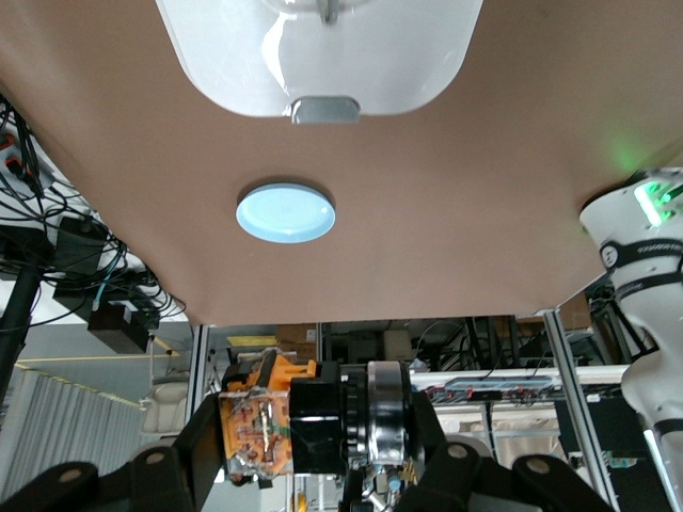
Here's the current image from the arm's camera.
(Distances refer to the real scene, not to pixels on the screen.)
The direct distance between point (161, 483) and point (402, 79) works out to 0.347 m.
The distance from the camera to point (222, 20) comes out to 0.307 m.
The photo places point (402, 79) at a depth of 0.358 m.
